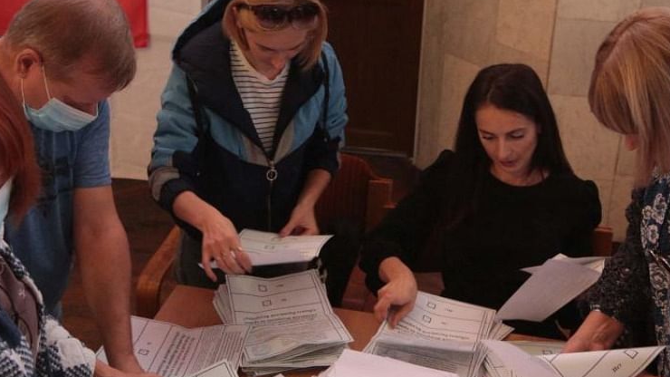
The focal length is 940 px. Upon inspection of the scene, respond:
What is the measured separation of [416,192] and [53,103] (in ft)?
3.70

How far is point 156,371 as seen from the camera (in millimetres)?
1906

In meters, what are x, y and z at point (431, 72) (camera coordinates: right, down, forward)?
(0.51, -0.61, 5.02)

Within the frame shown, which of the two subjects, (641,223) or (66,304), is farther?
(66,304)

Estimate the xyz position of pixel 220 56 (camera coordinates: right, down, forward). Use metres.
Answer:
(-0.28, -0.32, 2.30)

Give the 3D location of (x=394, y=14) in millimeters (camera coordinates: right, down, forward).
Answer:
(327, -957, 5258)

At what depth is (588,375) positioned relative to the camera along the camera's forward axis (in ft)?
5.12

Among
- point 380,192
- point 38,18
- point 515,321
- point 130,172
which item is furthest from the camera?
point 130,172

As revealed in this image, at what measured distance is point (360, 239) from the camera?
274 centimetres

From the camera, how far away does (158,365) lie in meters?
1.93

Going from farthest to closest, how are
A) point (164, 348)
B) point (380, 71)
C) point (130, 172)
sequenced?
point (380, 71), point (130, 172), point (164, 348)

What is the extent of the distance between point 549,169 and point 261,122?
76 cm

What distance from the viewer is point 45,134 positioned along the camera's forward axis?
1820 millimetres

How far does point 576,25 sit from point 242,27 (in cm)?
208

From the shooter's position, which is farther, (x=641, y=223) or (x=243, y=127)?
(x=243, y=127)

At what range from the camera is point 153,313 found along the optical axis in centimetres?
232

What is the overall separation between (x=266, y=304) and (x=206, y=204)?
272 mm

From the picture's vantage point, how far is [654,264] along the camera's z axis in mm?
1799

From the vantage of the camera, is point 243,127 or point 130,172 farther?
point 130,172

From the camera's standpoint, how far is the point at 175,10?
3.47 meters

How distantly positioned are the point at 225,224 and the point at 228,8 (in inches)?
21.6

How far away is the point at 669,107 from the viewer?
150 centimetres

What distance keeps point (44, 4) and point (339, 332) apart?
2.95ft
